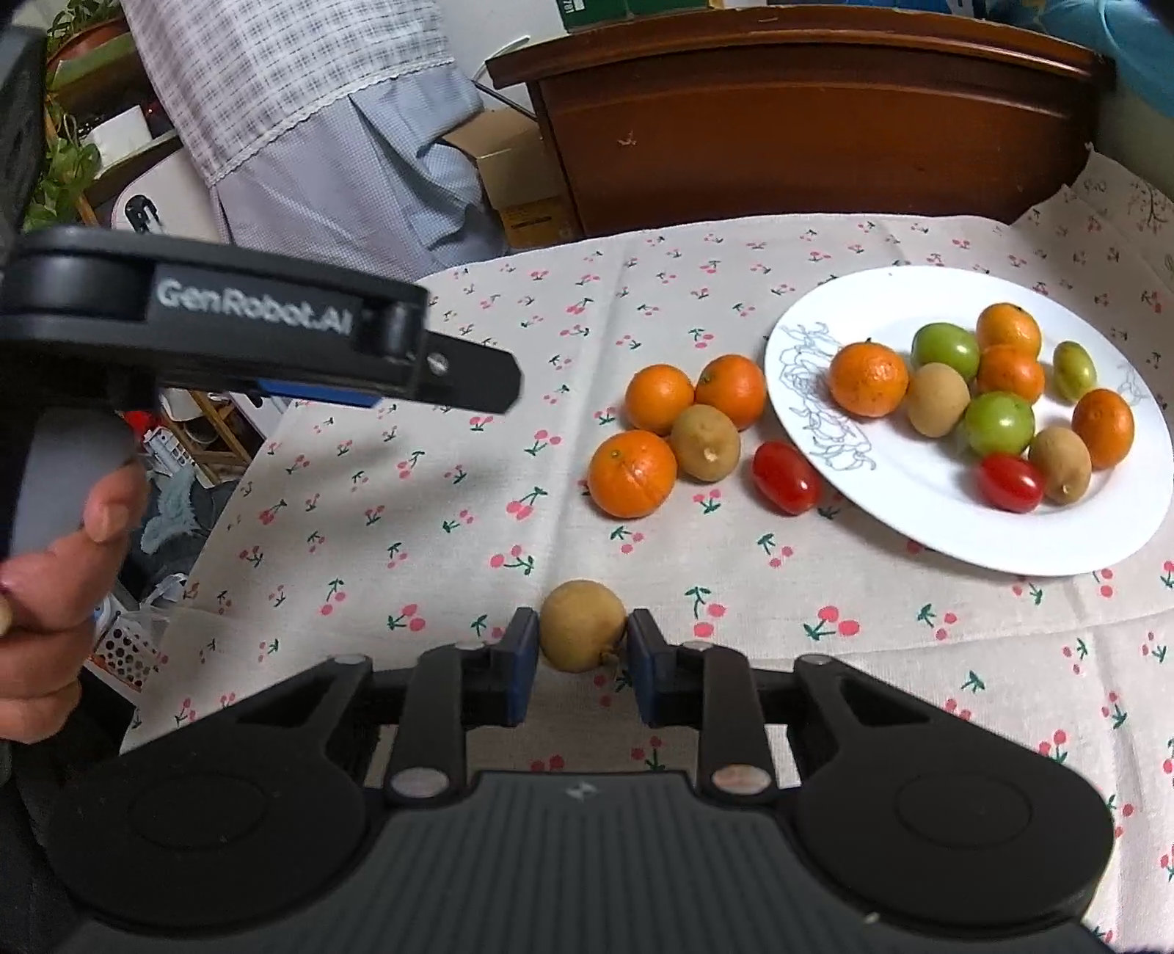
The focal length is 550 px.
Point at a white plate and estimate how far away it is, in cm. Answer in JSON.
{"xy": [910, 481], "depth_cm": 16.9}
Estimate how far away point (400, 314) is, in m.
0.09
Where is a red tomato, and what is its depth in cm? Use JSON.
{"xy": [789, 481], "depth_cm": 17.9}
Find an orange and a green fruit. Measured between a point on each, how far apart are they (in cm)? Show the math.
Orange: at (633, 465), depth ≈ 19.0 cm
Green fruit: at (939, 343), depth ≈ 18.5 cm
Offset in the image plane ≈ 14.1 cm
Depth offset = 19.0 − 18.5 = 0.5 cm
Straight-line distance = √(offset in the image plane² + depth offset²) = √(14.1² + 0.5²) = 14.1 cm
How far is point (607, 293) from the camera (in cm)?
32.4
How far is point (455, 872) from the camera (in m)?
0.04
